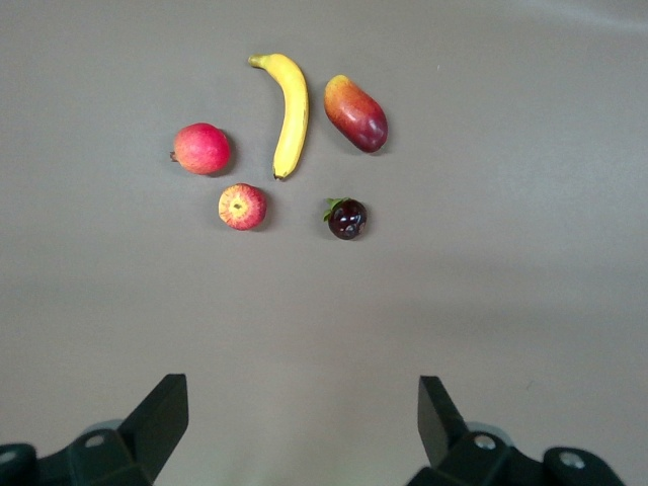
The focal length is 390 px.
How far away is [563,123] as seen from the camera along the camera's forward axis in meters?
0.589

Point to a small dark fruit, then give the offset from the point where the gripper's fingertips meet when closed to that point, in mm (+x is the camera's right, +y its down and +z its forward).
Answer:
(347, 217), offset (40, -106, 408)

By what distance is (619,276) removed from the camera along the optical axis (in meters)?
0.610

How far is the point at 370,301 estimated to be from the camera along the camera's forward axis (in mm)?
638

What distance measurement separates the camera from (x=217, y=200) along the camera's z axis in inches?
24.89

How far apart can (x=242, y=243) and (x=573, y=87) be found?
1.840 feet

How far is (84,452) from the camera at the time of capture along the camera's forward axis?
100 mm

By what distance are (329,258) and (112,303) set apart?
0.377 m

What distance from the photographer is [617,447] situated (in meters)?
0.645

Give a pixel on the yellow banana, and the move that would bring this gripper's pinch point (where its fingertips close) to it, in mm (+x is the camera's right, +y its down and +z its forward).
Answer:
[294, 111], offset (-38, -259, 404)

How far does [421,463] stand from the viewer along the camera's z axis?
26.33 inches

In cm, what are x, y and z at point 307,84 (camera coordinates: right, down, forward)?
(-3.1, -25.1, 60.3)

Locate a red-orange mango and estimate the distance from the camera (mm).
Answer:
(355, 113), 550 mm

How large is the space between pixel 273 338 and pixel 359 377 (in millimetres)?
158

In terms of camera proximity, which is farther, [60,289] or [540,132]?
[60,289]

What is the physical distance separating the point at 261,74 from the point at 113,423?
0.650m

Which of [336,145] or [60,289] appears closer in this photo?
[336,145]

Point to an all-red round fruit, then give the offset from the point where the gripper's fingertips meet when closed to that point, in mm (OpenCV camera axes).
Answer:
[203, 149], offset (-167, -202, 394)

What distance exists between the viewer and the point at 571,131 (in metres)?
0.590

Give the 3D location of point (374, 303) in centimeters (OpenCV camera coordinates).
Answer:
(7.6, 9.1, 63.9)

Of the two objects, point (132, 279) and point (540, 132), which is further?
point (132, 279)
